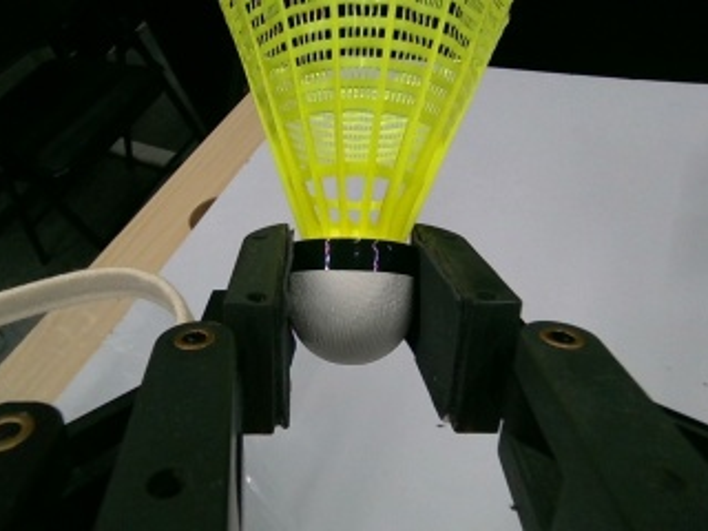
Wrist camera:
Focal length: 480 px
- Estimate how far from the lens the surface at (x=410, y=436) is. Use inches.
- Its depth is about 11.3 inches.
- Camera-to-surface at (x=228, y=153) range? Use inches.
- Maybe 20.1 inches.
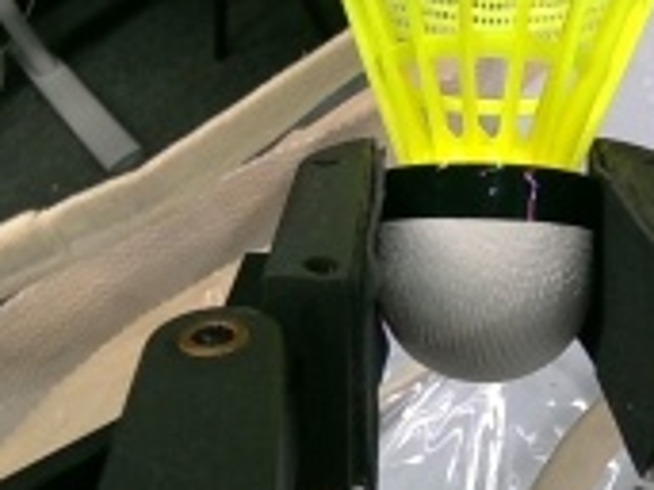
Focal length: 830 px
- Estimate how far from the lens the surface at (x=327, y=28) is. Use inches.
- Its depth is about 47.0 inches.
- Camera-to-surface at (x=189, y=66) range? Use inches.
- Maybe 63.1 inches.
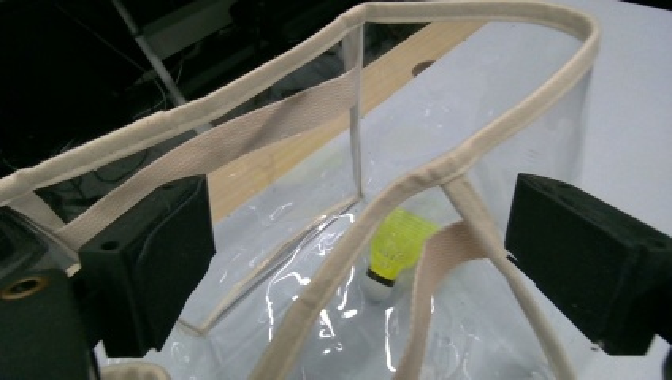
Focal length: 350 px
- Estimate how far from the lens the surface at (x=206, y=353) is. Use inches.
- Its depth is about 11.4 inches.
- Camera-to-surface at (x=528, y=228) range? Use inches.
- Maybe 3.6 inches.
